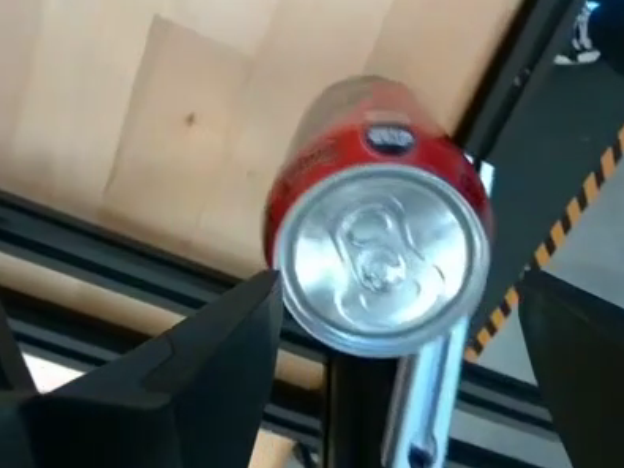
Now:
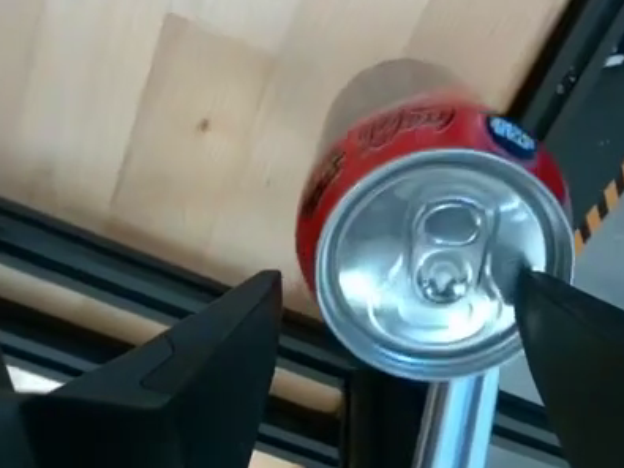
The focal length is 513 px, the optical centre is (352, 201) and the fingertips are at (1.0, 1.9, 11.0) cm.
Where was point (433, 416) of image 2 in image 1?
[403, 386]
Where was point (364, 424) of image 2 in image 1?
[343, 395]
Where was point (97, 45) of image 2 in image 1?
[89, 45]
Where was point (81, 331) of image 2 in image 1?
[78, 316]
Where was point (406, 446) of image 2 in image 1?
[380, 418]
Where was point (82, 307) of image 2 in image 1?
[80, 292]
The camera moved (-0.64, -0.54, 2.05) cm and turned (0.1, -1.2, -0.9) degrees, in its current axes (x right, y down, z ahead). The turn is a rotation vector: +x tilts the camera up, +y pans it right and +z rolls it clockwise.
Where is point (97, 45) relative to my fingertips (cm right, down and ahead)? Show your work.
Match in image 1: (89, 45)
Lens distortion: small
Without the rotation = (89, 45) rotated by (-0.1, 1.2, 0.9) degrees = (105, 44)
Parallax in x = 105 − 97 = 8 px, too small to triangulate
Depth ≈ 21.0 cm
Right of the camera = (x − centre x) × depth ÷ focal length = (97 − 352) × 21.0 ÷ 513 = -10.4 cm
Down from the camera = (y − centre y) × depth ÷ focal length = (45 − 201) × 21.0 ÷ 513 = -6.4 cm
From the fingertips = (right, down, depth) − fingertips = (-10.4, -6.4, 21.0) − (1.0, 1.9, 11.0) = (-11.4, -8.3, 10.0) cm
If I closed now, would that point be between the fingertips? no
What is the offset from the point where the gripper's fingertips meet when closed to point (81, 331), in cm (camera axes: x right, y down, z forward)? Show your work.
Match in image 1: (78, 316)
Lens distortion: small
Without the rotation = (78, 316) rotated by (-0.1, 1.2, 0.9) degrees = (90, 311)
Parallax in y = 311 − 331 = -20 px
Pixels from centre = 311 − 201 = 110 px
Depth = (focal length × move down − pixels from centre × move ahead) ÷ parallax = (513 × (-0.54) − 110 × 2.05) ÷ (-20) = (-277.02 − 225.5) ÷ (-20) = -502.52 ÷ (-20) = 25.1 cm
Right of the camera = (x − centre x) × depth ÷ focal length = (81 − 352) × 25.1 ÷ 513 = -13.3 cm
Down from the camera = (y − centre y) × depth ÷ focal length = (331 − 201) × 25.1 ÷ 513 = 6.4 cm
From the fingertips = (right, down, depth) − fingertips = (-13.3, 6.4, 25.1) − (1.0, 1.9, 11.0) = (-14.3, 4.5, 14.1) cm
If I closed now, would that point be between the fingertips? no
